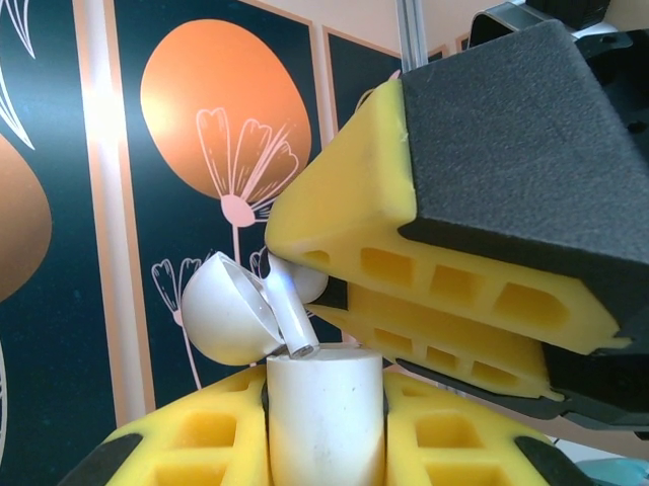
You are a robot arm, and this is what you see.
How far into the scene is pixel <527, 401>, counting from the camera?
a. 4.3 cm
b. 9.4 cm
Answer: b
Along the camera's optical axis, how much farther is pixel <436, 33> than pixel <91, 278>?
a. 100.1 cm
b. 38.5 cm
c. 62.1 cm
d. 161.4 cm
Answer: b
Check whether the distance from the camera to pixel <101, 15> exceeds 30 cm.
a. Yes
b. No
Answer: a
Identify whichever of pixel <552, 205> and pixel <18, 458> lies farther from the camera.
a. pixel <552, 205>
b. pixel <18, 458>
Answer: b
I want to know how far pixel <207, 36> is from the camera.
a. 34.1 cm
b. 145.6 cm
c. 89.8 cm
d. 55.3 cm
Answer: d
Tell me the distance between pixel <436, 33> and pixel <207, 36>.
a. 102.2 cm
b. 50.1 cm
Answer: b
